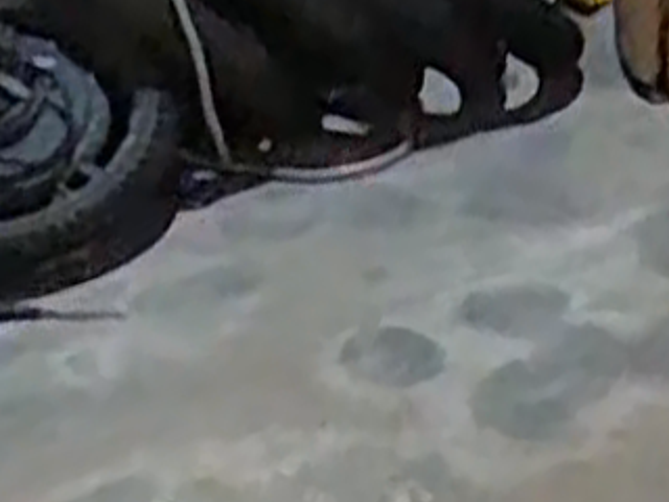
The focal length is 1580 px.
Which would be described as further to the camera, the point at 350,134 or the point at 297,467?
the point at 350,134

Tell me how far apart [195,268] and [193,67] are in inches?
9.45

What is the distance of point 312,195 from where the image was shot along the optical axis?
1.82m

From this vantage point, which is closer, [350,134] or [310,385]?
[310,385]

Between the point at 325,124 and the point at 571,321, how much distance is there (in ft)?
1.82

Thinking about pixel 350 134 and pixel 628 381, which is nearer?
pixel 628 381

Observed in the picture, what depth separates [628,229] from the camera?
160.5 cm

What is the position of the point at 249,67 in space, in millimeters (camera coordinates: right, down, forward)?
(-97, -215, 1901)

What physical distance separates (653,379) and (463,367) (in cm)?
17.5

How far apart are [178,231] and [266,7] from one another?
0.37 metres

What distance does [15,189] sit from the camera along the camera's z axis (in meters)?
1.65

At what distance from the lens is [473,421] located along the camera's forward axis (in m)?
1.33

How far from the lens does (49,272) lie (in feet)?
5.35

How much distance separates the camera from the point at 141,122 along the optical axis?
1.67m

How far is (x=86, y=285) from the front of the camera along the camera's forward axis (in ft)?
5.36

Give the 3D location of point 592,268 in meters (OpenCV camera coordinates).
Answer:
(0.255, 0.017, 1.550)

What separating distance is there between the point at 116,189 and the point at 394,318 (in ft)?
1.00

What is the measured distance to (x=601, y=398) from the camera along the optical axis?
1.36 metres

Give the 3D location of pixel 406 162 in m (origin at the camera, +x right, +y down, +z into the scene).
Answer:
(0.081, -0.099, 1.773)

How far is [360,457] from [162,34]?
1.916ft

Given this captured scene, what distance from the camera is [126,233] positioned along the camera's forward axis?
1618 mm
